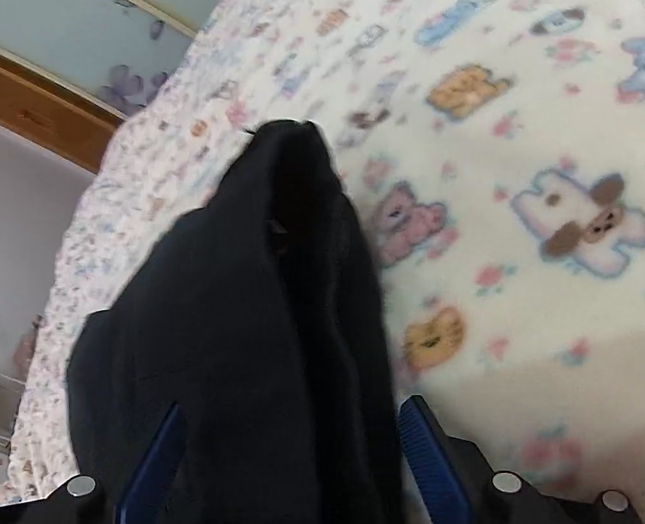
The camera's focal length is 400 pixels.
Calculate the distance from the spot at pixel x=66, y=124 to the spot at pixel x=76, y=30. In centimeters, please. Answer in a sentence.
The spot at pixel x=66, y=124 and the spot at pixel x=76, y=30 sit about 123.4 centimeters from each other.
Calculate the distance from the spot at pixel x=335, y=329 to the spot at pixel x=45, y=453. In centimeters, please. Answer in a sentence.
The spot at pixel x=335, y=329 and the spot at pixel x=45, y=453 sit about 71.4 centimeters from each other.
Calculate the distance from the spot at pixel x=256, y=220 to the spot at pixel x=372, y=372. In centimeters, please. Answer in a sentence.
The spot at pixel x=256, y=220 and the spot at pixel x=372, y=372 sit about 5.9 centimeters from each other.
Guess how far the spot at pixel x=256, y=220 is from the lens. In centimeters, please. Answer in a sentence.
The spot at pixel x=256, y=220 is at a depth of 12.3 centimeters.
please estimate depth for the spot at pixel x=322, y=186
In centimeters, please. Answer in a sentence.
Measured from the camera, the spot at pixel x=322, y=186 is 14.0 centimeters away.
